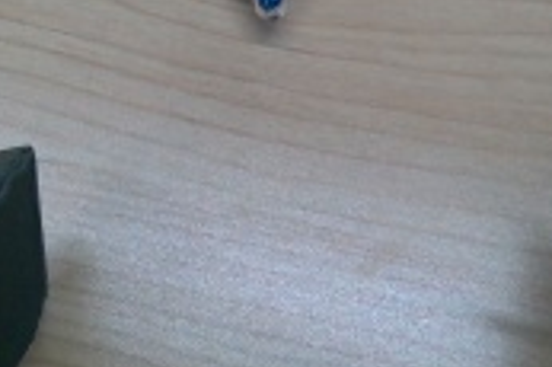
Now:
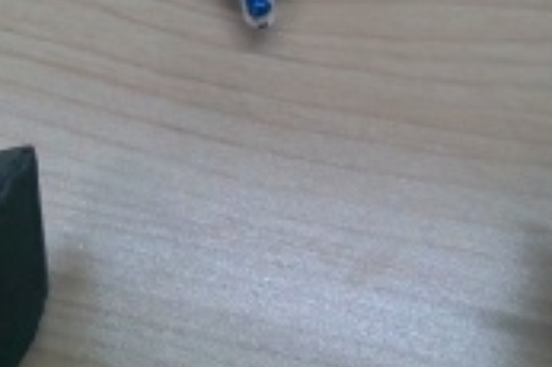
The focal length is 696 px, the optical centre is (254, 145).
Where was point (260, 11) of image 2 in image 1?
[271, 3]
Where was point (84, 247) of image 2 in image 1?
[97, 236]
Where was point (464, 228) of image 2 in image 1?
[474, 218]
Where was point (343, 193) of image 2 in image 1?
[353, 183]
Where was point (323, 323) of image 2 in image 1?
[335, 312]
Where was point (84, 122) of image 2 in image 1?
[96, 113]
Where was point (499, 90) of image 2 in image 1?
[508, 83]
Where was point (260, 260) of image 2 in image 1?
[271, 249]
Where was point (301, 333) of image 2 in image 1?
[313, 321]
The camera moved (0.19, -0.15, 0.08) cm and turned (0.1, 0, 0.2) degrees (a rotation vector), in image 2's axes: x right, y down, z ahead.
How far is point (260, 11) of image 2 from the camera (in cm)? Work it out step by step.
In image 1: (271, 3)
Lens distortion: small
Without the rotation = (271, 3) rotated by (-0.1, 0, -0.2) degrees = (271, 4)
Disparity in x = 271 - 260 = 11 px
Pixels from centre = 271 - 254 = 17 px
Depth = (focal length · move right - pixels from centre · move ahead) / disparity = (696 · 0.19 - 17 · 0.08) / 11 = (132.24 - 1.36) / 11 = 130.88 / 11 = 11.9 cm
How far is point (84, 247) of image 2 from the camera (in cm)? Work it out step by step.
In image 1: (97, 236)
Lens distortion: small
Without the rotation = (97, 236) rotated by (-0.1, 0, -0.2) degrees = (97, 238)
Disparity in x = 97 - 84 = 13 px
Pixels from centre = 97 - 254 = -157 px
Depth = (focal length · move right - pixels from centre · move ahead) / disparity = (696 · 0.19 - (-157) · 0.08) / 13 = (132.24 - (-12.56)) / 13 = 144.8 / 13 = 11.1 cm
